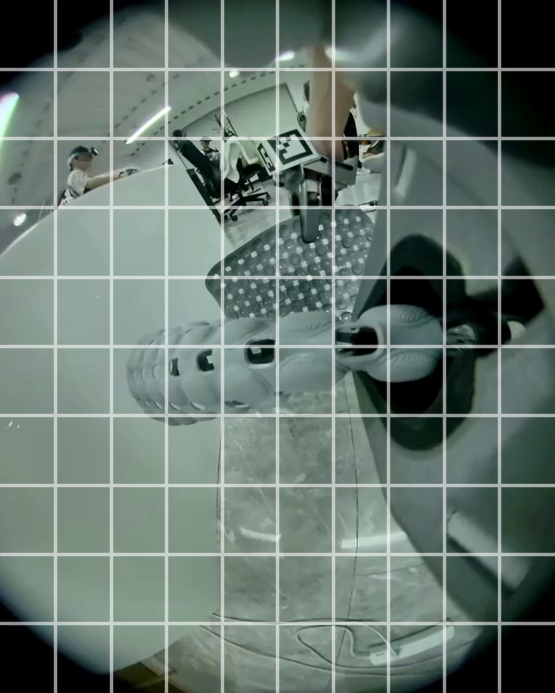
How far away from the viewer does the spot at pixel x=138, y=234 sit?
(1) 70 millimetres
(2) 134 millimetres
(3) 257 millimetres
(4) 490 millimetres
3
